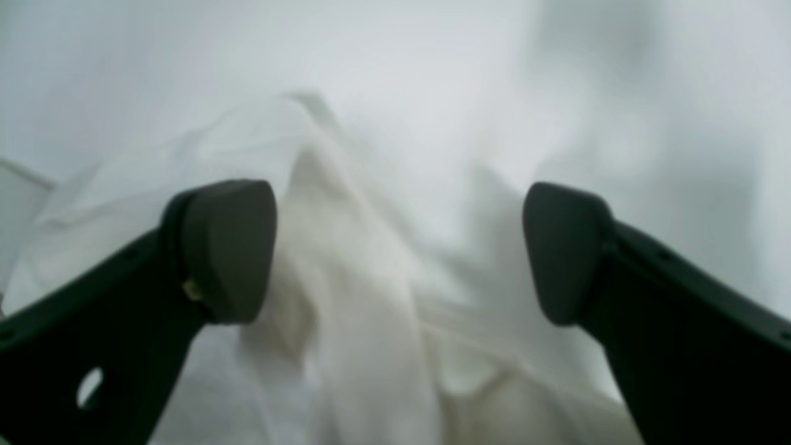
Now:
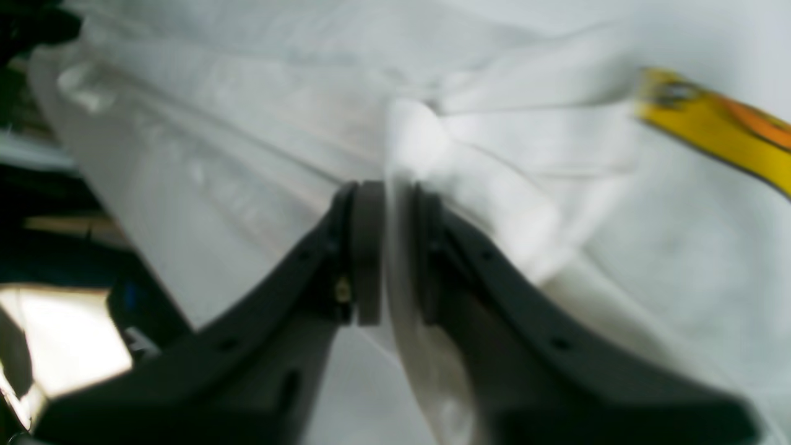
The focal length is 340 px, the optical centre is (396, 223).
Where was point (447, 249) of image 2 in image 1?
on the gripper
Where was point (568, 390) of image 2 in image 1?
on the gripper
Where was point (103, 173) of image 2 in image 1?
out of view
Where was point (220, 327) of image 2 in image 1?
on the gripper
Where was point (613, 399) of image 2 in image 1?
on the gripper
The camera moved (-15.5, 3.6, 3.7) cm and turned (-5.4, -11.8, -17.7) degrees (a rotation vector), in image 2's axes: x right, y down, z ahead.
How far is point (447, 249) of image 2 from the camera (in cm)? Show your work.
Same point in image 1: it moves with the camera, so can't triangulate
Estimated depth ≈ 8.8 cm
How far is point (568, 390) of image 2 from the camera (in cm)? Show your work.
Same point in image 1: it moves with the camera, so can't triangulate
Estimated depth ≈ 5.0 cm
